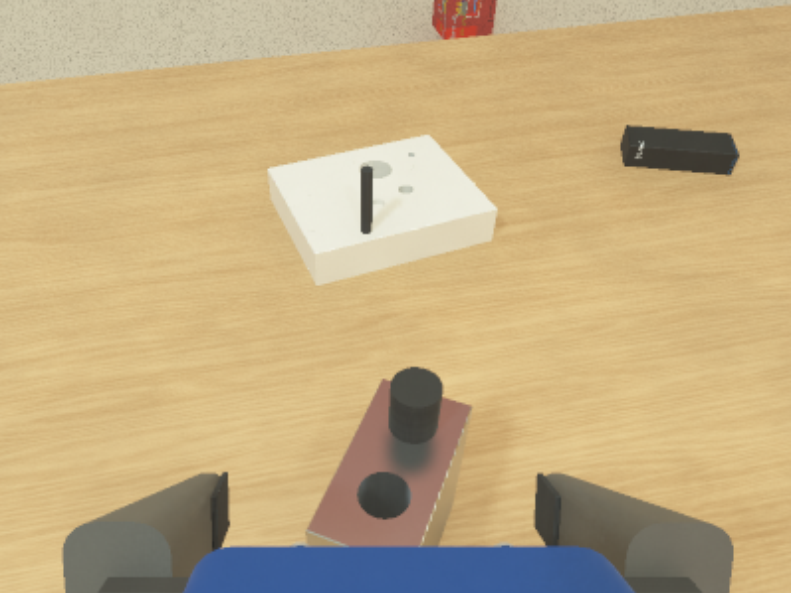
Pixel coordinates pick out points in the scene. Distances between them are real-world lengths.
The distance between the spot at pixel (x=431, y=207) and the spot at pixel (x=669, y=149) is 0.198 m.
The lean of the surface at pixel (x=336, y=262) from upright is 0 deg.
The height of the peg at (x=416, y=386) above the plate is 0.021 m.
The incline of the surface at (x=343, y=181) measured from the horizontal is 0 deg.
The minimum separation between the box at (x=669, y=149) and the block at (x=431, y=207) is 0.136 m.
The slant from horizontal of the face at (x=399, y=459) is 0 deg.
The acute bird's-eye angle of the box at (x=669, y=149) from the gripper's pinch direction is 11 deg.
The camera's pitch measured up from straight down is 48 deg.
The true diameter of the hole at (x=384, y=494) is 0.019 m.
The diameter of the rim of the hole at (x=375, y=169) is 0.023 m.
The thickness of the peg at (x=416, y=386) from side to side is 0.019 m.
